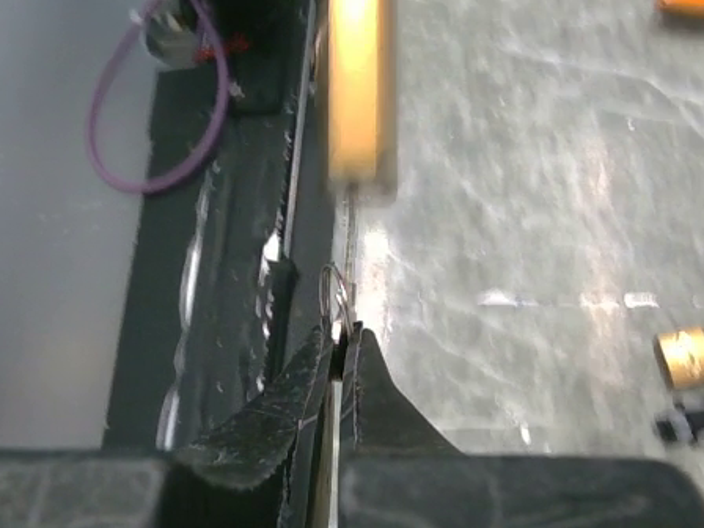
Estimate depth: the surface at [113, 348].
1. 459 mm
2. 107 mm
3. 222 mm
1. 459 mm
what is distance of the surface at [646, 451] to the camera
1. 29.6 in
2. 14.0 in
2. 14.0 in
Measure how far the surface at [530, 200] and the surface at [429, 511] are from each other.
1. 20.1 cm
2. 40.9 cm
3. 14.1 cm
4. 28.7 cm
2. 40.9 cm
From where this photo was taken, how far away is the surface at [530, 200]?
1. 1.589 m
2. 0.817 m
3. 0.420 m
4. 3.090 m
3. 0.420 m
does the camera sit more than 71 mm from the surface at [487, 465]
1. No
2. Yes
1. No
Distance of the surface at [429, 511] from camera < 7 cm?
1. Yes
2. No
1. Yes
